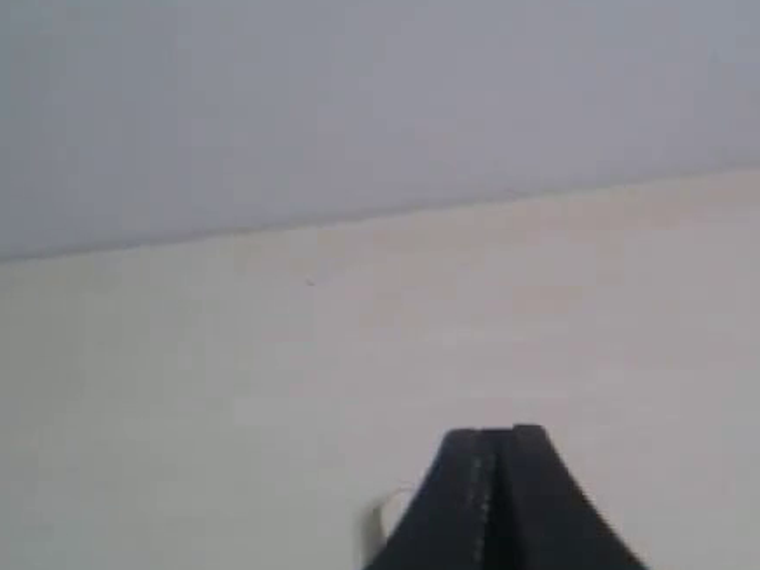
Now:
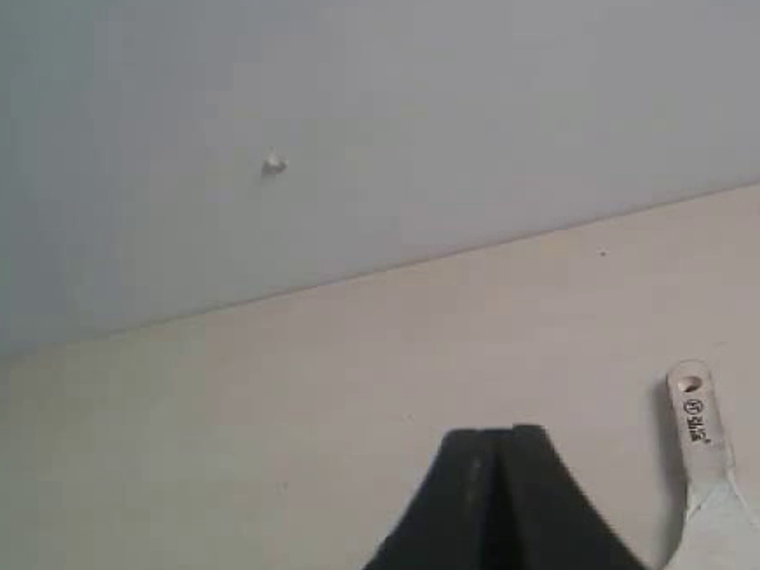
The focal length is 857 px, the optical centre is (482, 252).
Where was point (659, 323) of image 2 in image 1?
[375, 421]
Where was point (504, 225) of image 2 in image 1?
[198, 236]
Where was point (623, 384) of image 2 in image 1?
[329, 517]
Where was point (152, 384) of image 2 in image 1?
out of view
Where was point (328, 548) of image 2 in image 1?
out of view
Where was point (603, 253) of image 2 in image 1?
[316, 298]
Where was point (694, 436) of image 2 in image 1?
out of view
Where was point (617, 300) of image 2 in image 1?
[329, 378]
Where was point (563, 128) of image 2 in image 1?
[273, 139]
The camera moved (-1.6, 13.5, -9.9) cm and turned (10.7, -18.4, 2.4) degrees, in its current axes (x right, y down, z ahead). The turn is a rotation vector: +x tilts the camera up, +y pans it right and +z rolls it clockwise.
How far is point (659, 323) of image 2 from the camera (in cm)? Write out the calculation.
In image 1: (375, 421)
Lens distortion: small
Without the rotation = (375, 421) rotated by (-10.7, 18.4, -2.4) degrees = (667, 599)
Shift in y = 599 - 323 = 276 px
Pixels from centre = 599 - 252 = 347 px
Depth = (focal length * move down - pixels from centre * move ahead) / shift = (857 * 13.5 - 347 * (-9.9)) / 276 = (11569.5 - (-3435.3)) / 276 = 15004.8 / 276 = 54.4 cm
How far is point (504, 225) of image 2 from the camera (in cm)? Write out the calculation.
In image 1: (198, 236)
Lens distortion: small
Without the rotation = (198, 236) rotated by (-10.7, 18.4, -2.4) degrees = (485, 401)
Shift in y = 401 - 225 = 176 px
Pixels from centre = 401 - 252 = 149 px
Depth = (focal length * move down - pixels from centre * move ahead) / shift = (857 * 13.5 - 149 * (-9.9)) / 176 = (11569.5 - (-1475.1)) / 176 = 13044.6 / 176 = 74.1 cm
